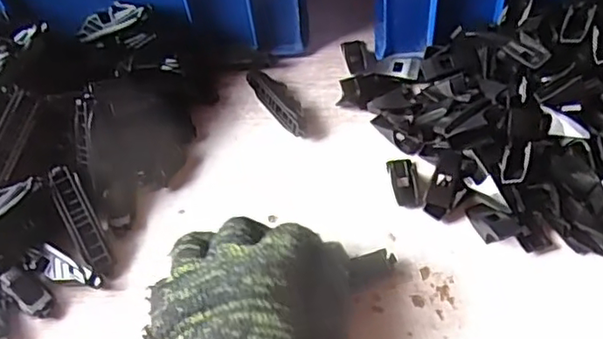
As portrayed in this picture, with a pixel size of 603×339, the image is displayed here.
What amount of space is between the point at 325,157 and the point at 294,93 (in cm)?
7.1

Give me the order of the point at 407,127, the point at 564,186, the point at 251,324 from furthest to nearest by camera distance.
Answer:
1. the point at 407,127
2. the point at 564,186
3. the point at 251,324

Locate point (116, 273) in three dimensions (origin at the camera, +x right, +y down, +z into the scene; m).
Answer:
(-0.121, 0.069, 0.400)

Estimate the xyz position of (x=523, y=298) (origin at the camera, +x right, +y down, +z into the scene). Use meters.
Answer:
(0.136, 0.079, 0.375)

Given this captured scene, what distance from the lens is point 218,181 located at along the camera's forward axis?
1.470ft

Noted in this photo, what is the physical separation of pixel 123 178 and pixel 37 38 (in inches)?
4.67

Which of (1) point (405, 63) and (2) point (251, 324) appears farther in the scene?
(1) point (405, 63)

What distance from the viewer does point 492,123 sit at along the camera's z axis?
41.8 cm

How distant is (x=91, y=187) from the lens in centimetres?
41.8

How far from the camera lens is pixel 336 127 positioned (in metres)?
0.472

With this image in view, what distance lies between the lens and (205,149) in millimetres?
467

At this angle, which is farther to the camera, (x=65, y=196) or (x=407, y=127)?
(x=407, y=127)

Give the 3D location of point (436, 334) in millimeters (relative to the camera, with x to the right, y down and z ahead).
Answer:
(80, 98, 361)

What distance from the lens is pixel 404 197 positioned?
420 millimetres

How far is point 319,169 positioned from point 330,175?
10 mm

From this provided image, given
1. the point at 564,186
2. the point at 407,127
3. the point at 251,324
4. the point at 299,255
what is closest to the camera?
the point at 251,324

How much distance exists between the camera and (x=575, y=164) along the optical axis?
1.315 ft

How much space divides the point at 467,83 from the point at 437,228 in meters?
0.119

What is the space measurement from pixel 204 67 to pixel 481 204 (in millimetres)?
244

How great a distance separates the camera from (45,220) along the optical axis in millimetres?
401

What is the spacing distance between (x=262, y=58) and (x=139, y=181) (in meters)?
0.146

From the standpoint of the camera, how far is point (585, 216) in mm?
384

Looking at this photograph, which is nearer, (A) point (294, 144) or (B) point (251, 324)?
(B) point (251, 324)
